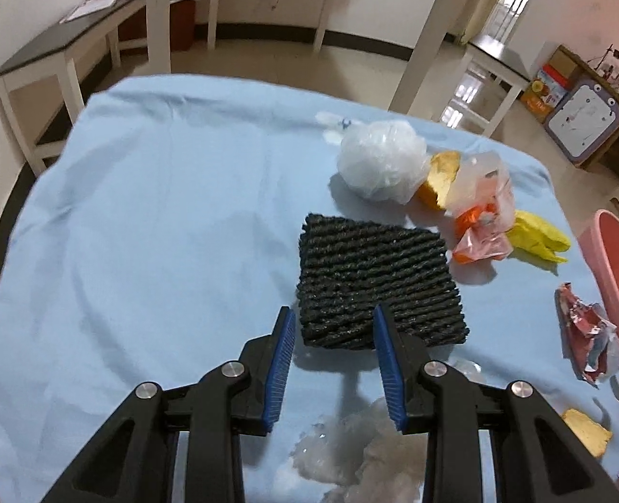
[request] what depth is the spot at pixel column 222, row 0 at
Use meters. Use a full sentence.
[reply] The depth of the spot at pixel column 222, row 0 is 1.127 m.
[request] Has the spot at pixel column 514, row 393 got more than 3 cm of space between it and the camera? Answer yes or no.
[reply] Yes.
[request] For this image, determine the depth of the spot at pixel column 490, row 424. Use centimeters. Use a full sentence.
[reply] Seen from the camera, the spot at pixel column 490, row 424 lies at a depth of 6.1 cm.
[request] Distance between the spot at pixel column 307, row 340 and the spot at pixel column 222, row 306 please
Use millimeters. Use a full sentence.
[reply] The spot at pixel column 307, row 340 and the spot at pixel column 222, row 306 sit about 50 mm from each other.
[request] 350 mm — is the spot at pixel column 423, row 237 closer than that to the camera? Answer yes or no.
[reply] Yes.
